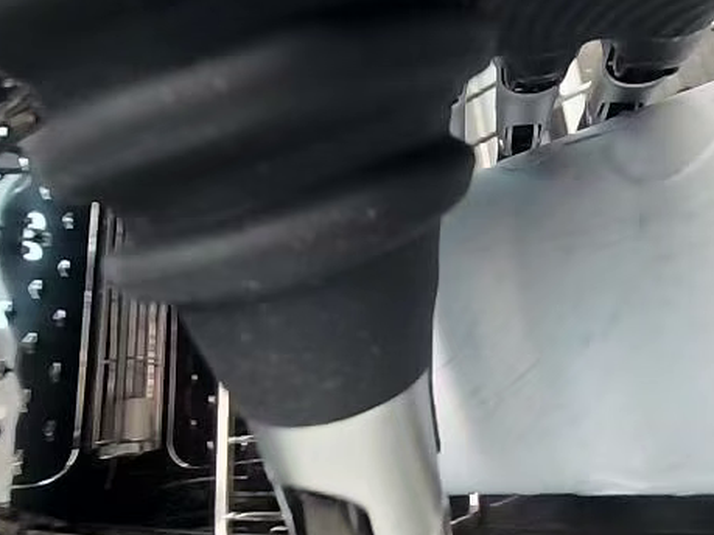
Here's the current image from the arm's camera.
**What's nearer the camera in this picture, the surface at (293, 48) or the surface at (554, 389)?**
The surface at (293, 48).

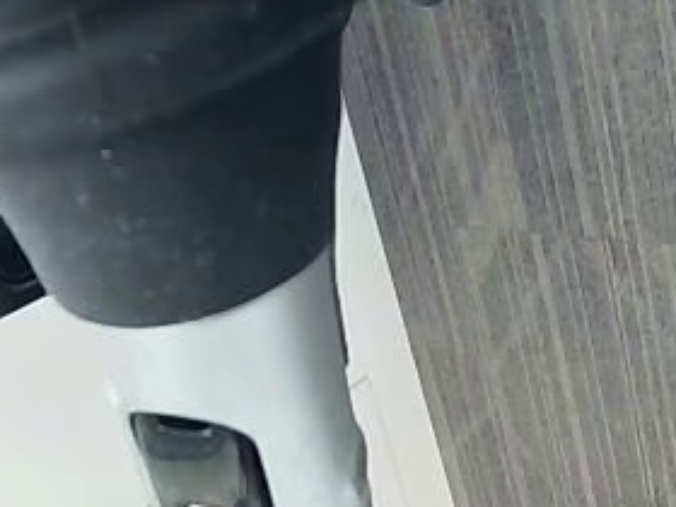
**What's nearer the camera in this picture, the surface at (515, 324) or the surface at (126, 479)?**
The surface at (126, 479).

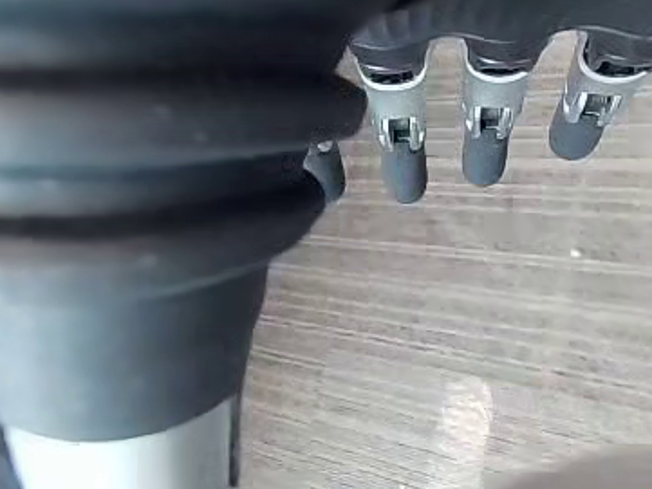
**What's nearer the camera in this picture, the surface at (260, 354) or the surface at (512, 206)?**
The surface at (512, 206).

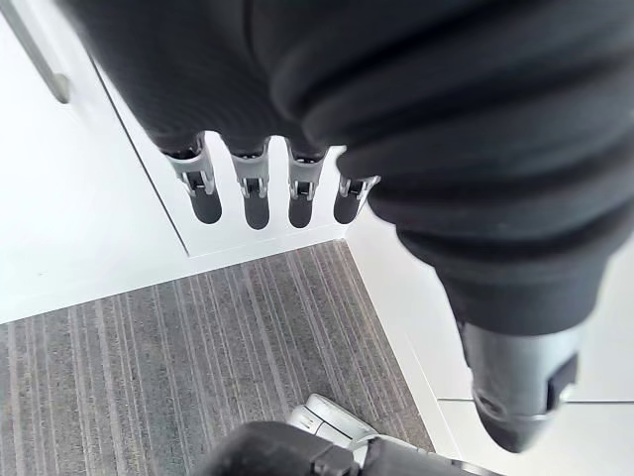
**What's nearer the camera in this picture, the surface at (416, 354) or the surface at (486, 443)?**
The surface at (486, 443).

